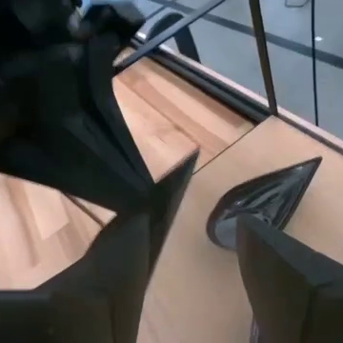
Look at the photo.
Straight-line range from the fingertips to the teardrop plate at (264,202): 14 centimetres.
